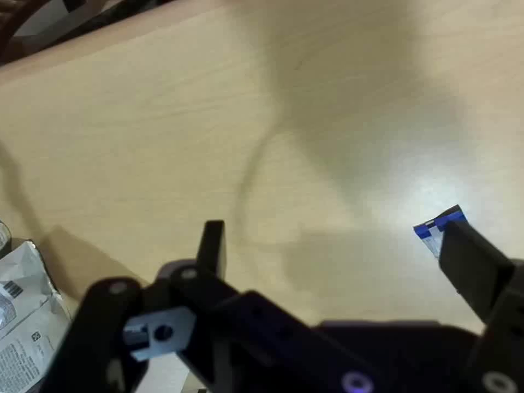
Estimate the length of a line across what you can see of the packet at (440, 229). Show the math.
Real size ≈ 7.1 cm
Edges: (425, 243), (462, 211)
Apparent size = sqrt((462 - 425)^2 + (243 - 211)^2) = 49 px
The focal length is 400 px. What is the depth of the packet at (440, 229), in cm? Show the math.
Depth = focal length * real size / apparent size = 400 * 7.1 / 49 = 58.0 cm
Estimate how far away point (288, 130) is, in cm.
57.5
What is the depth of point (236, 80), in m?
0.553
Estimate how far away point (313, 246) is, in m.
0.662
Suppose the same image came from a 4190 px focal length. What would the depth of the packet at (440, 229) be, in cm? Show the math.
Depth = focal length * real size / apparent size = 4190 * 7.1 / 49 = 607.1 cm
